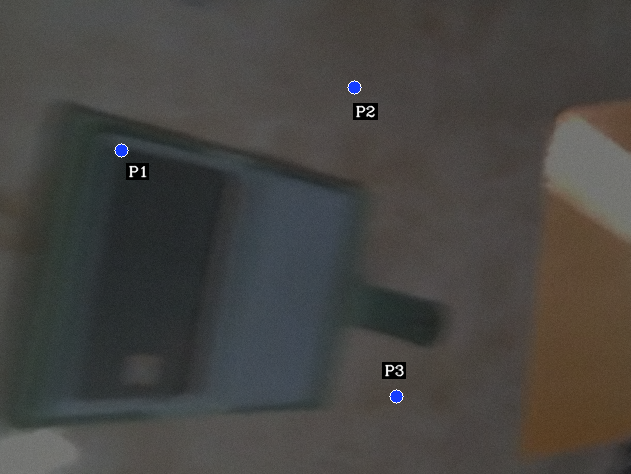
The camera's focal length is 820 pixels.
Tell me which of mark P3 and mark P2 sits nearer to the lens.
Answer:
Mark P2
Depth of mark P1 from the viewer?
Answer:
11.1 inches
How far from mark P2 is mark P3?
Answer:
6.6 inches
